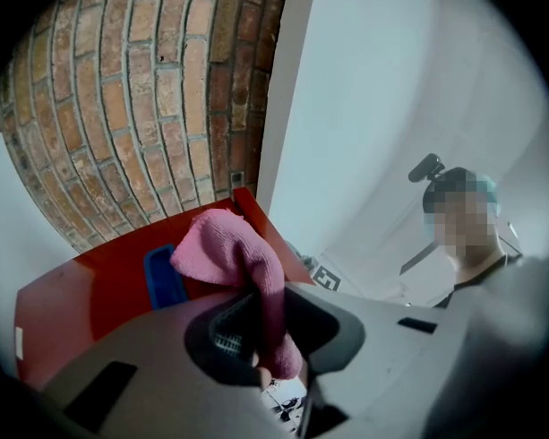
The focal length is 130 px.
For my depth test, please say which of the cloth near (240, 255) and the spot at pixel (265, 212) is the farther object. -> the spot at pixel (265, 212)
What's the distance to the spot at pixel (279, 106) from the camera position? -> ~10.0 in
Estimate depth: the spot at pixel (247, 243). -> ~3.9 in
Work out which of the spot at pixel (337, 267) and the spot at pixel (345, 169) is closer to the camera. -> the spot at pixel (345, 169)
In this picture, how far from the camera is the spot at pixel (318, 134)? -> ~13.1 in
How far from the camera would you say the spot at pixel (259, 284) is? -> ~3.6 in
